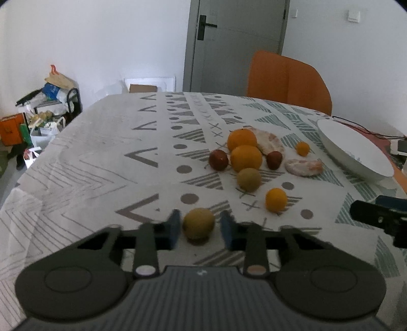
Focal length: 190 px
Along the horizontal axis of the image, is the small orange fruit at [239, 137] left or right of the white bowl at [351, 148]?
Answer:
left
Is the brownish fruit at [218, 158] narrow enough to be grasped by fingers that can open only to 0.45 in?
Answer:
no
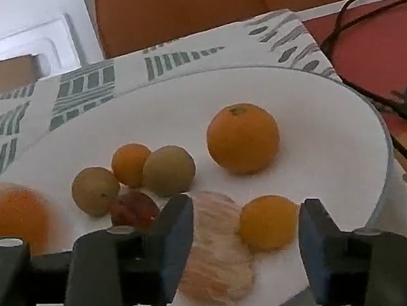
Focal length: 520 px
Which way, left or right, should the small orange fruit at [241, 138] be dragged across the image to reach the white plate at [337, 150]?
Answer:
right
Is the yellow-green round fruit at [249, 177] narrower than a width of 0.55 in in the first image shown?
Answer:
no
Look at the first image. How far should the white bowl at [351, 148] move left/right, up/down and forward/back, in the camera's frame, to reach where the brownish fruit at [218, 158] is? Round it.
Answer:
13 in left; 1 in down; 4 in back
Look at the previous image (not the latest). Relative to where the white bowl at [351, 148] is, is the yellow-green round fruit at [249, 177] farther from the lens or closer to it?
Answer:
closer
